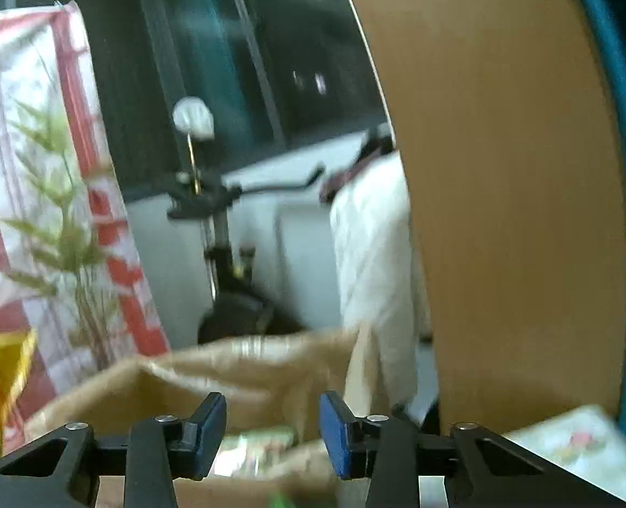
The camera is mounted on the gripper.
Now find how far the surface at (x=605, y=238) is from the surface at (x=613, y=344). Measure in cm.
14.8 cm.

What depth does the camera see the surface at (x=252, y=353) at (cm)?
41.0 cm.

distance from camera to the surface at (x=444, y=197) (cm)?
55.1 cm.

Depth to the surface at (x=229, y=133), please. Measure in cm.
180.5 cm.

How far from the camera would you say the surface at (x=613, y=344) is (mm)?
445 mm.

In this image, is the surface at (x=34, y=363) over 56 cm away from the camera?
Yes.

